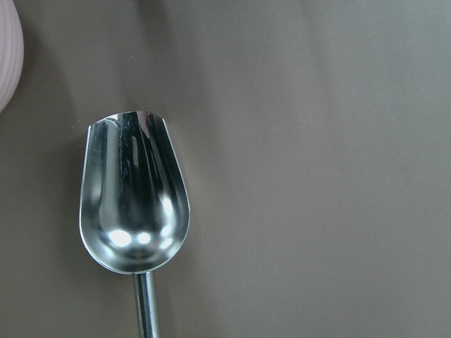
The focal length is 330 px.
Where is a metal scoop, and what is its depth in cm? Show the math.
Location: (135, 207)
Edges: (79, 224), (188, 224)
Size in the image = 188 - 79 = 109 px
Actual size ≈ 9.7 cm
Depth = focal length × actual size / size in the image = 330 × 9.7 / 109 = 29.4 cm
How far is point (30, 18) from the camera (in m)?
0.313
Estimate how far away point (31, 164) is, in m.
0.323
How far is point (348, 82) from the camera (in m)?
0.323
